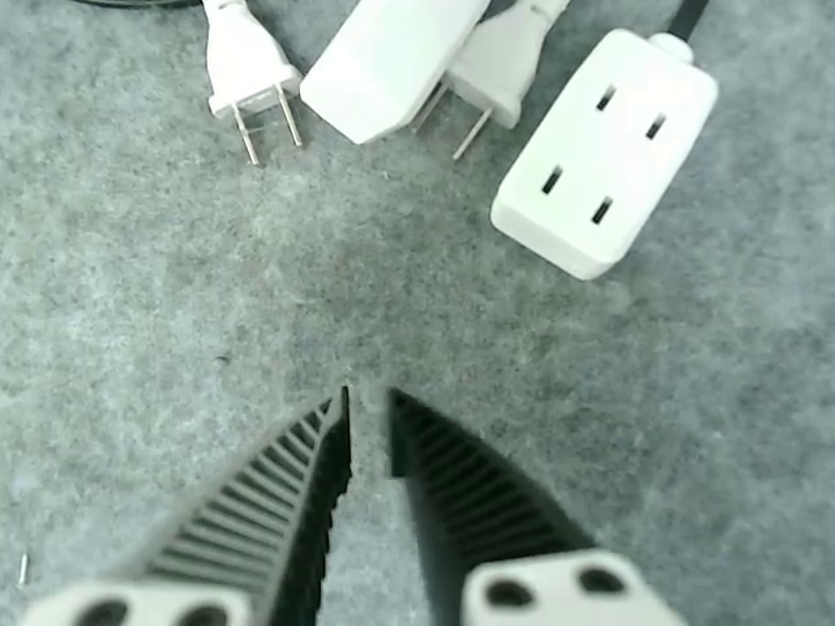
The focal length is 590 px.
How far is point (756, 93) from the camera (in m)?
0.118
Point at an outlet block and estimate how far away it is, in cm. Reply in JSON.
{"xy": [603, 155], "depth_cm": 10.2}
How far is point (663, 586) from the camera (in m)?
0.117
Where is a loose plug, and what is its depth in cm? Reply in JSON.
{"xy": [244, 59], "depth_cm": 11.8}
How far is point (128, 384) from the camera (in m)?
0.135
